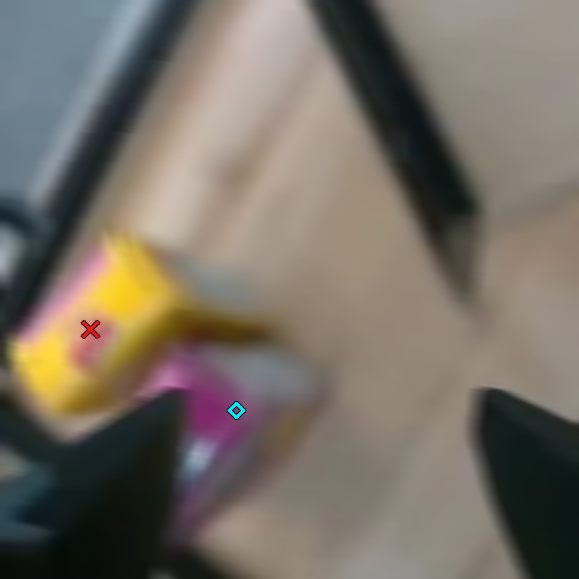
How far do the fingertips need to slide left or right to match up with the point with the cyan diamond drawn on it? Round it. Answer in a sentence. Laterally, the point with the cyan diamond drawn on it lies away from the gripper tips by 3 cm left.
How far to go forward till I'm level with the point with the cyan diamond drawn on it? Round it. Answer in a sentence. The gripper's remaining advance to be level with the point with the cyan diamond drawn on it is 9 cm.
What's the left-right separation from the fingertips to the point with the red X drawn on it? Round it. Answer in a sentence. The left/right gap between the gripper fingers and the point with the red X drawn on it measures 9 cm left.
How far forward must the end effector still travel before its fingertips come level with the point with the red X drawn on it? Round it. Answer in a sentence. Along where the gripper points, the separation between its tips and the point with the red X drawn on it is 12 cm.
